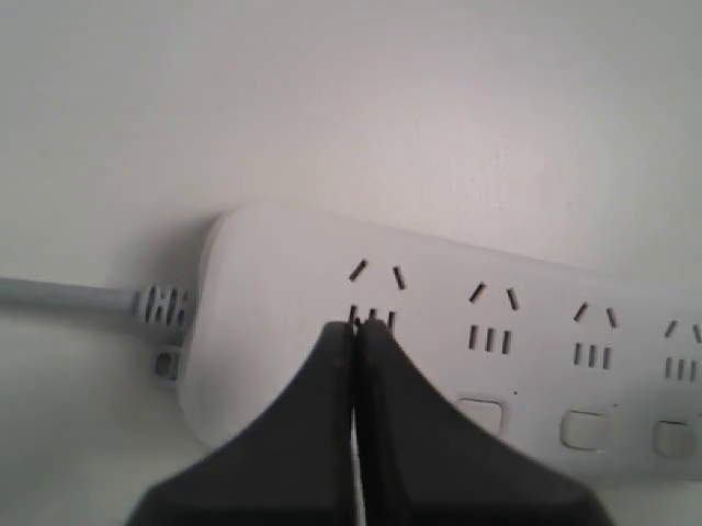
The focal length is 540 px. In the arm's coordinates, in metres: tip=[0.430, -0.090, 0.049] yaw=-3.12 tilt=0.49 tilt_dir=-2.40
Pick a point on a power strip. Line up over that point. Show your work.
Power strip: pixel (572, 362)
Going straight down, the gripper lands at: (306, 344)
Error right in the picture ~ 0.091 m
Error up in the picture ~ -0.012 m
Picture right, in the arm's axes = (cos(yaw), sin(yaw)) = (cos(-3.12), sin(-3.12)) = (-1.000, -0.022)
Picture up, in the arm's axes = (-sin(yaw), cos(yaw)) = (0.022, -1.000)
Move = error right * picture right + error up * picture up = 0.091 * (-1.000, -0.022) + (-0.012) * (0.022, -1.000) = (-0.091, 0.010) m
New position = tip + move = (0.430, -0.090) + (-0.091, 0.010) = (0.339, -0.080) m
Length of the move = sqrt((-0.091)**2 + 0.010**2) = 0.092 m
Already lined up (within 0.02 m)? 0.092 >= 0.02, so no
